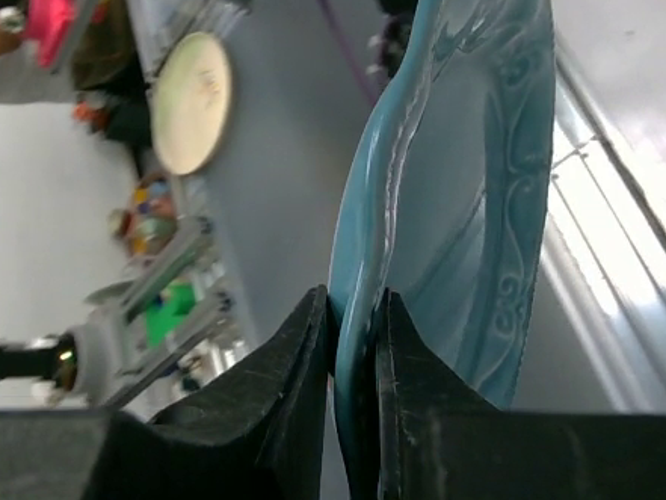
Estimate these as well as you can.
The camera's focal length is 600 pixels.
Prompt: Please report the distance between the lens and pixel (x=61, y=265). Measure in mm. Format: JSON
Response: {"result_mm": 2369}

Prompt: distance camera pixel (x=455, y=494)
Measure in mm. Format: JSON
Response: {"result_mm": 31}

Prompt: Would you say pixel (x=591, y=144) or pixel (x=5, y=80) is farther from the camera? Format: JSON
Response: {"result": "pixel (x=5, y=80)"}

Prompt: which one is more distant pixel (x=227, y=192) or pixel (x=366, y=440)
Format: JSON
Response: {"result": "pixel (x=227, y=192)"}

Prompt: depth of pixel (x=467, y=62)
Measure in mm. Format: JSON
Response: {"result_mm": 179}

